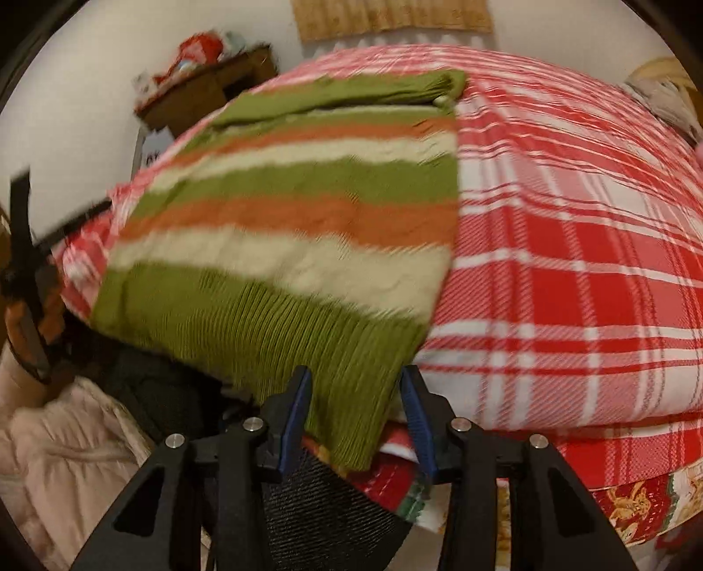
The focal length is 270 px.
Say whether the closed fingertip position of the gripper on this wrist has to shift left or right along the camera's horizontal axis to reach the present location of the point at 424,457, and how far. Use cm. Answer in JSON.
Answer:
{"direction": "right", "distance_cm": 2.0}

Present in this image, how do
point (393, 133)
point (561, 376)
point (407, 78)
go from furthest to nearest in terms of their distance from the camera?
1. point (407, 78)
2. point (393, 133)
3. point (561, 376)

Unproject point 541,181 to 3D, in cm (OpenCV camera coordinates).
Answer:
(13.0, -8.4, 13.9)

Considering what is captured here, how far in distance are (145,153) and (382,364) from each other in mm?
2213

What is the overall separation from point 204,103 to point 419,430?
1988 mm

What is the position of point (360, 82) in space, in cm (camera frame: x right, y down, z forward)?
(1.1, -33.8, 31.4)

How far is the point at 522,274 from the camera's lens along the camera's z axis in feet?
0.36

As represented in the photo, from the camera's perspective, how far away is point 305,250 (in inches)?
6.05

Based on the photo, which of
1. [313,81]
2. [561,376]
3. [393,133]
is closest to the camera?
[561,376]

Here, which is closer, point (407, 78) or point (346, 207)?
point (346, 207)

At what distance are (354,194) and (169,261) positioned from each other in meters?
0.17

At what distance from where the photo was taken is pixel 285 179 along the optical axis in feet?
0.65

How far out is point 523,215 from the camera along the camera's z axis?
0.13 m

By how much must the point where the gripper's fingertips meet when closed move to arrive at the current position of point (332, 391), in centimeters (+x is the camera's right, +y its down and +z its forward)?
(-1.0, 0.3, -1.5)

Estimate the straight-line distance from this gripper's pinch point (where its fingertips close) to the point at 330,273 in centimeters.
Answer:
5.5

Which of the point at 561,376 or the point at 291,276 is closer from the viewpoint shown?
the point at 561,376

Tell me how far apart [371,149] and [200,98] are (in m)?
1.81

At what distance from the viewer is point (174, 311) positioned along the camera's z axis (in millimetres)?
166

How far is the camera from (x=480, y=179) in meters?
0.15

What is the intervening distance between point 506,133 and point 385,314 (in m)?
0.21

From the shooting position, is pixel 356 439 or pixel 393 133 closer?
pixel 356 439

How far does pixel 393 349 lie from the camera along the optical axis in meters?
0.11

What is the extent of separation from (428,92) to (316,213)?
223 millimetres

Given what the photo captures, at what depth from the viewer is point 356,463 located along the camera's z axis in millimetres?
102

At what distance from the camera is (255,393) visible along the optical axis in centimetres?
14.2

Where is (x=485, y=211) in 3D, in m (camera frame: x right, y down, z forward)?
(0.076, -0.052, 0.136)

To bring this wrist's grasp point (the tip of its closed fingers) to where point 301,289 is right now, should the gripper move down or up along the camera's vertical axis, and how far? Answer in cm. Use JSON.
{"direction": "up", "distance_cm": 4.3}
